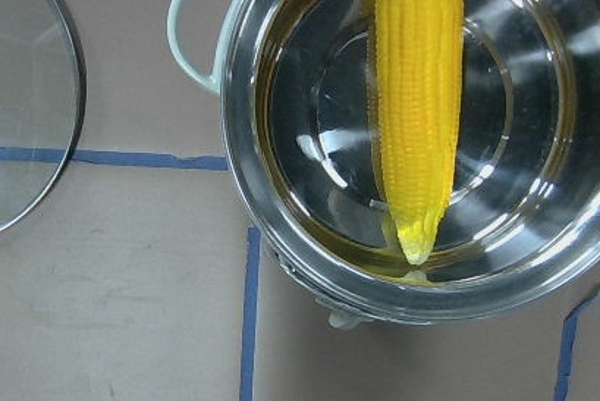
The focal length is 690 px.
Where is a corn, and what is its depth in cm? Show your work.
Pixel: (417, 5)
Edge pixels: (374, 102), (459, 105)
Size in the image = √((459 − 374)² + (105 − 102)²) = 85 px
Actual size ≈ 4.9 cm
Distance from the camera = focal length × actual size ÷ size in the image = 690 × 4.9 ÷ 85 = 39.8 cm
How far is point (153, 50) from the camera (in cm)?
48.9
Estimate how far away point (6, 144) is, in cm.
50.4
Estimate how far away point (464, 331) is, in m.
0.51
